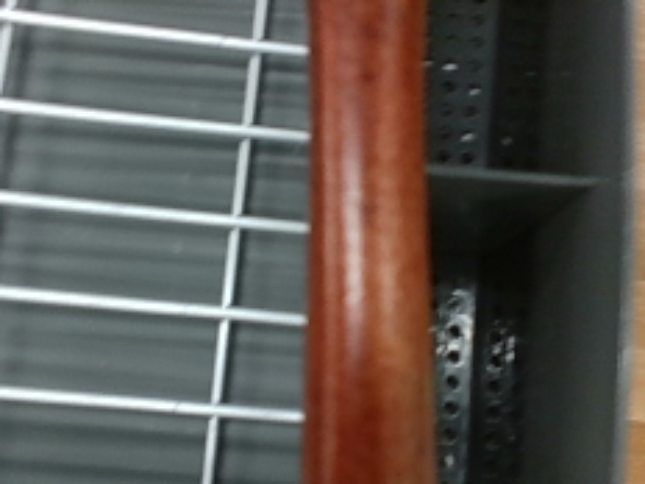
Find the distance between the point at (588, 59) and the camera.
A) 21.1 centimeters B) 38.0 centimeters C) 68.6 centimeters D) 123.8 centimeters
A)
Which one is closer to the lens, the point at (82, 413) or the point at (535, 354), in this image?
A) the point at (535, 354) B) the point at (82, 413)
A)
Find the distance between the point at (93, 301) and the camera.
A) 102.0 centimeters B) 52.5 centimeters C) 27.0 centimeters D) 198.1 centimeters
C)
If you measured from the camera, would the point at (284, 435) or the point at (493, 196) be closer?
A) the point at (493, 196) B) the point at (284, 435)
A)
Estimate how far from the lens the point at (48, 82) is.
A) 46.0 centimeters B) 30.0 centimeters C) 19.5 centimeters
B)
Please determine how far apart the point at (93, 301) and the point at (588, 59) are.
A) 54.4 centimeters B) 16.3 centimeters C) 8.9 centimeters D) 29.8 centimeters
B)
